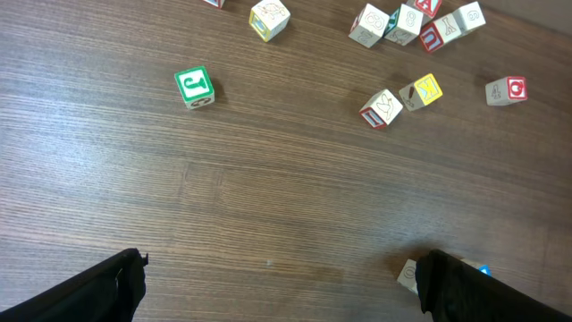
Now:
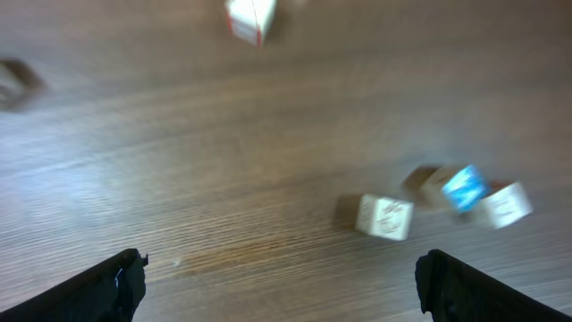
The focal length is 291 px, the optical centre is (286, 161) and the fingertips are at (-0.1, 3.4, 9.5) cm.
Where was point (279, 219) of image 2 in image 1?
[348, 256]
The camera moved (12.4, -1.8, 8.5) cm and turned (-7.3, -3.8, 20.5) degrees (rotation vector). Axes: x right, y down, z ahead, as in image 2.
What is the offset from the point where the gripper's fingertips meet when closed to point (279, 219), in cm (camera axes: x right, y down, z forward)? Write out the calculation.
Same point in image 1: (348, 256)
Lens distortion: small
Corrected for the turn = (348, 256) rotated by (7.3, 3.8, -20.5) degrees = (389, 188)
Disparity in x = 389 - 279 = 110 px
Pixels from centre = 389 - 286 = 103 px
Depth = (focal length · move right - pixels from centre · move ahead) / disparity = (291 · 12.4 - 103 · 8.5) / 110 = (3608.4 - 875.5) / 110 = 2732.9 / 110 = 24.8 cm
Right of the camera = (x - centre x) · depth / focal length = (279 - 286) · 24.8 / 291 = -0.6 cm
Down from the camera = (y - centre y) · depth / focal length = (219 - 161) · 24.8 / 291 = 4.9 cm
From the fingertips = (right, down, depth) - fingertips = (-0.6, 4.9, 24.8) - (-0.1, 3.4, 9.5) = (-0.5, 1.5, 15.3) cm
Between the fingers? no
